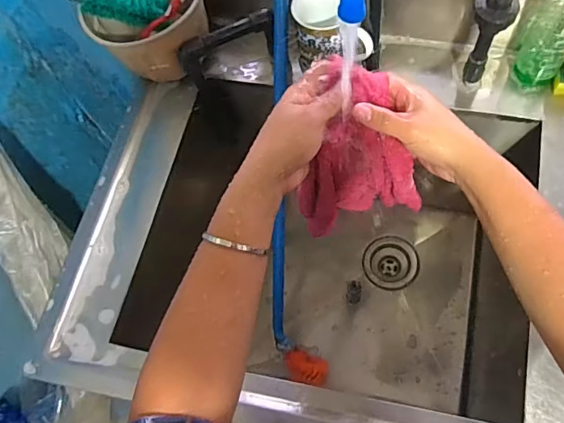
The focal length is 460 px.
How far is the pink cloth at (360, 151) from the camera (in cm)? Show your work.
Opposite edges: (360, 67), (360, 212)
Real span ≈ 15.7 cm
Span in pixels = 212 - 67 = 145 px
Distance = focal length × real span / span in pixels = 460 × 15.7 / 145 = 49.8 cm
